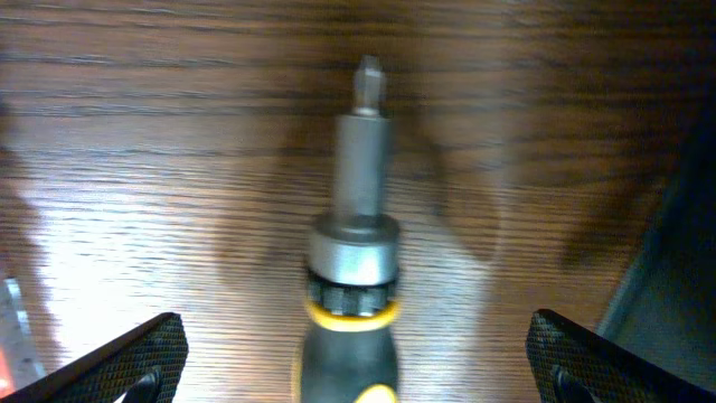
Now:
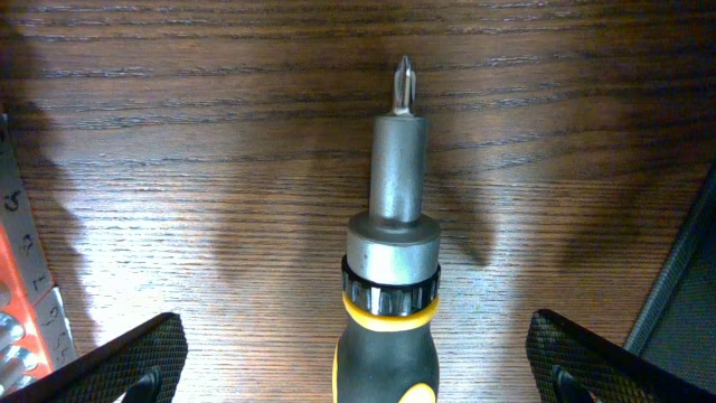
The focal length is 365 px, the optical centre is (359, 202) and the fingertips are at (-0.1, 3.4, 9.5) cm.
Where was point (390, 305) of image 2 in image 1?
[350, 305]
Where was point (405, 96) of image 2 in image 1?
[365, 96]
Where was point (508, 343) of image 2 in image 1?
[474, 346]
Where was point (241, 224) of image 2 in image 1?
[205, 219]
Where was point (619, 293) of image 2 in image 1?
[581, 300]
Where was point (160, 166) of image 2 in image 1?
[122, 157]
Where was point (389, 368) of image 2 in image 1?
[349, 369]
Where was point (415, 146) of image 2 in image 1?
[376, 146]
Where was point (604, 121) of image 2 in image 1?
[569, 130]
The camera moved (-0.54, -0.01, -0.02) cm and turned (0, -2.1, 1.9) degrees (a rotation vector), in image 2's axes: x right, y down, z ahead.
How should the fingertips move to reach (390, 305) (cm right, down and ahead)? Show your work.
Same point in image 1: (350, 305)
Lens distortion: small
With the camera's turn undone = (350, 305) rotated by (0, 2.1, -1.9) degrees = (367, 305)
Shift in x = 367 - 390 = -23 px
Pixels from centre = 367 - 359 = 8 px
Depth = (focal length * move right - pixels from centre * move ahead) / shift = (365 * (-0.54) - 8 * (-0.02)) / (-23) = (-197.1 - (-0.16)) / (-23) = -196.94 / (-23) = 8.6 cm
Right of the camera = (x - centre x) * depth / focal length = (390 - 359) * 8.6 / 365 = 0.7 cm
Down from the camera = (y - centre y) * depth / focal length = (305 - 202) * 8.6 / 365 = 2.4 cm
From the fingertips = (right, down, depth) - fingertips = (0.7, 2.4, 8.6) - (-0.1, 3.4, 9.5) = (0.8, -1.0, -0.9) cm
If I closed now, would that point be between the fingertips? maybe
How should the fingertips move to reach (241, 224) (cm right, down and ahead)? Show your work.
Same point in image 1: (205, 219)
Lens distortion: small
With the camera's turn undone = (205, 219) rotated by (0, 2.1, -1.9) degrees = (221, 224)
Shift in x = 221 - 241 = -20 px
Pixels from centre = 221 - 359 = -138 px
Depth = (focal length * move right - pixels from centre * move ahead) / shift = (365 * (-0.54) - (-138) * (-0.02)) / (-20) = (-197.1 - 2.76) / (-20) = -199.86 / (-20) = 10.0 cm
Right of the camera = (x - centre x) * depth / focal length = (241 - 359) * 10.0 / 365 = -3.2 cm
Down from the camera = (y - centre y) * depth / focal length = (224 - 202) * 10.0 / 365 = 0.6 cm
From the fingertips = (right, down, depth) - fingertips = (-3.2, 0.6, 10.0) - (-0.1, 3.4, 9.5) = (-3.1, -2.8, 0.5) cm
If I closed now, would that point be between the fingertips? no
